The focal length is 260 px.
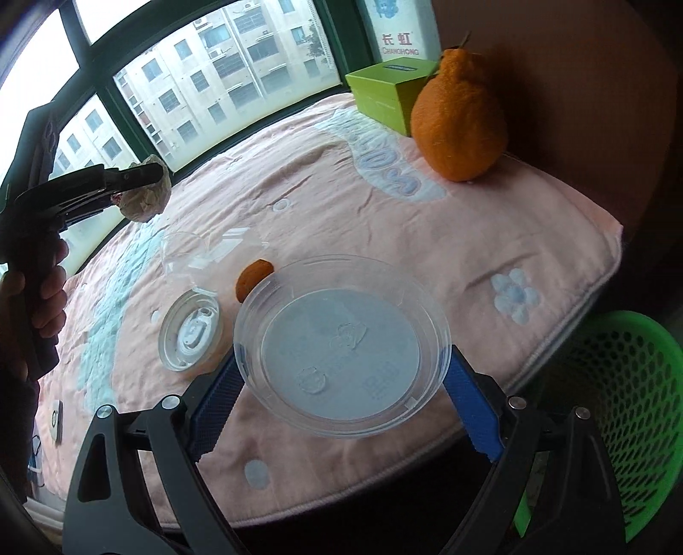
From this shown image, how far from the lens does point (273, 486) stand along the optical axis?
0.137 meters

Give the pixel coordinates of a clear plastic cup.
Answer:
(187, 255)

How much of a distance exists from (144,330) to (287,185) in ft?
0.951

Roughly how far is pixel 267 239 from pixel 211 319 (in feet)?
0.368

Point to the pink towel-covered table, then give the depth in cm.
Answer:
(384, 238), 23.9 cm

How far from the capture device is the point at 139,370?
236 mm

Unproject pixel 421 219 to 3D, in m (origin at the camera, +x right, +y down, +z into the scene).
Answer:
(0.074, -0.055, 0.241)

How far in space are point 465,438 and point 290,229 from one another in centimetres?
26.4

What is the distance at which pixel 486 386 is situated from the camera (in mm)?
78

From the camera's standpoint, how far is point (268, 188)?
1.197 ft

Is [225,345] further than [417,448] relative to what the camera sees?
Yes

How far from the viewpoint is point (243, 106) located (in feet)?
1.870

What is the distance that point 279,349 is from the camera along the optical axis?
0.116 metres

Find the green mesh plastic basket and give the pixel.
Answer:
[631, 410]

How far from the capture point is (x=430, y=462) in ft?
0.436

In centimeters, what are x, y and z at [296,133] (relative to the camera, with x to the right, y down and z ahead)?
(-9.9, -29.6, 48.6)

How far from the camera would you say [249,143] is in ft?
1.776

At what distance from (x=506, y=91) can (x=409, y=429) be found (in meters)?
0.340

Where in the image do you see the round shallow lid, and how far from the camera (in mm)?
(341, 346), 116 mm

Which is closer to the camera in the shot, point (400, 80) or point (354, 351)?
point (354, 351)

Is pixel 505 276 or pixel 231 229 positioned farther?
pixel 231 229
